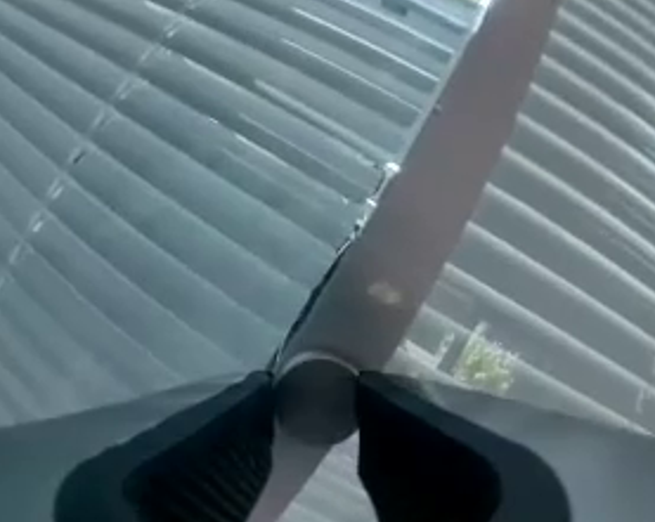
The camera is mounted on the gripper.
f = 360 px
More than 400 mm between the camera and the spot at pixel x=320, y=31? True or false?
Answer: False.
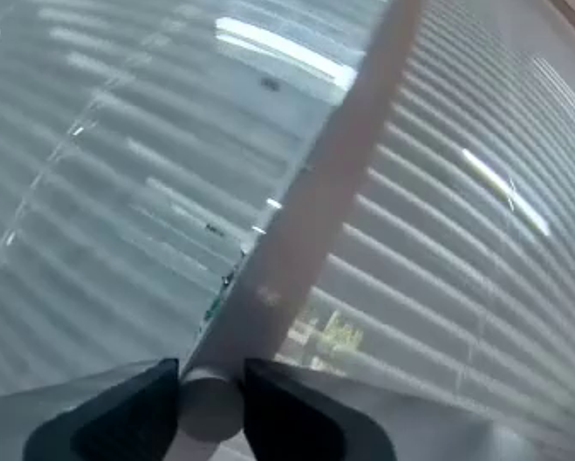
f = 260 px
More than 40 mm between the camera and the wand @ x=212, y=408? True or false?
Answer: True.
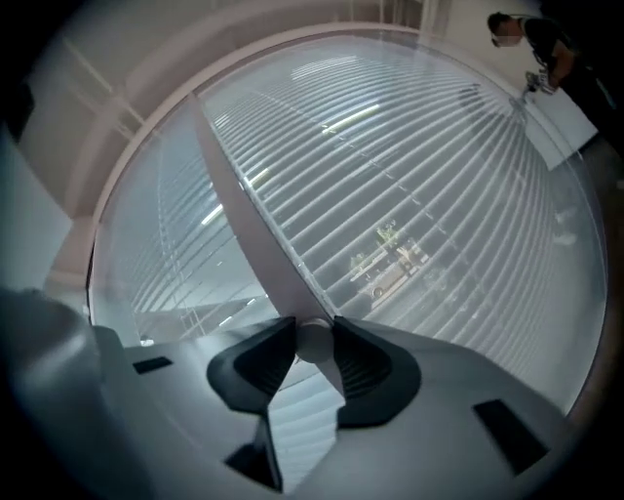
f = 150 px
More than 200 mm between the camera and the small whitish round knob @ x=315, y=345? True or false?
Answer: False.
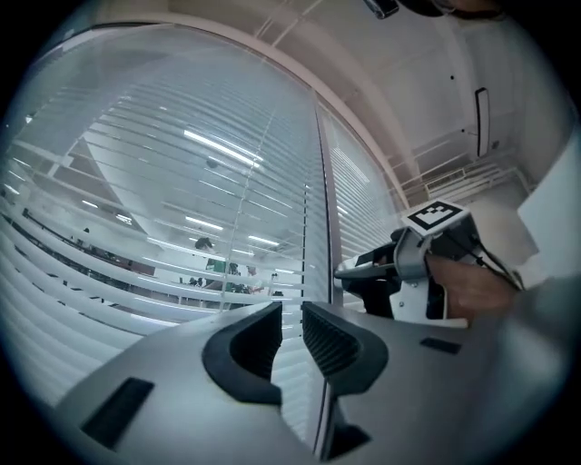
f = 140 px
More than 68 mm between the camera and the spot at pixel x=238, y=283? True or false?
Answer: True.
